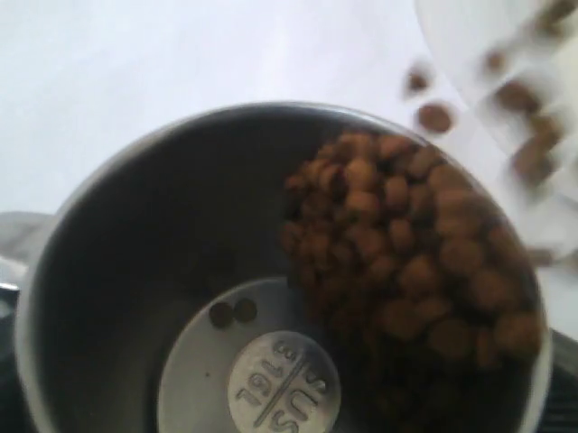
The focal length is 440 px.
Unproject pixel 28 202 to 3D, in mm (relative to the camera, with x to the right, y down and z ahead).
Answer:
(-179, 4, 310)

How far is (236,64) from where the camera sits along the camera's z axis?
1.033 feet

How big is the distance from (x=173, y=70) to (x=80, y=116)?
0.07m

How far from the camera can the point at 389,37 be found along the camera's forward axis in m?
0.33

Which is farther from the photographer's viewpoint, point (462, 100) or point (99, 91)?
point (462, 100)

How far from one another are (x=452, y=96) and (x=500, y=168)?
8.5 centimetres

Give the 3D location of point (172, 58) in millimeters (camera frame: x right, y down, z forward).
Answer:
(-79, -95, 307)

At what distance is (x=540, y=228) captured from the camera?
0.40 m

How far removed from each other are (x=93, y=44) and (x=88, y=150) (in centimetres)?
7.0

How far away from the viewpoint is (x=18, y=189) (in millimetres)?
309

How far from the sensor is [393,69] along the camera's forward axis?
1.115 ft

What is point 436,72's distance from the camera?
0.35m

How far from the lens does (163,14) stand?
300 mm

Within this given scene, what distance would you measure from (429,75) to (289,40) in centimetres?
11.4

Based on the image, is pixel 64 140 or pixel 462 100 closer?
pixel 64 140

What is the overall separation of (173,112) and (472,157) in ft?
0.81

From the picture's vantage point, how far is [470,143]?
1.233 ft

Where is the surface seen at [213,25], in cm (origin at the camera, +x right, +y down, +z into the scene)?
(-5.1, -11.7, 30.7)

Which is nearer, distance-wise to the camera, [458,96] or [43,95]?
[43,95]

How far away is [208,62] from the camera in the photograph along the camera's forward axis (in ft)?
1.02

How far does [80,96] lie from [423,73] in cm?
24.9
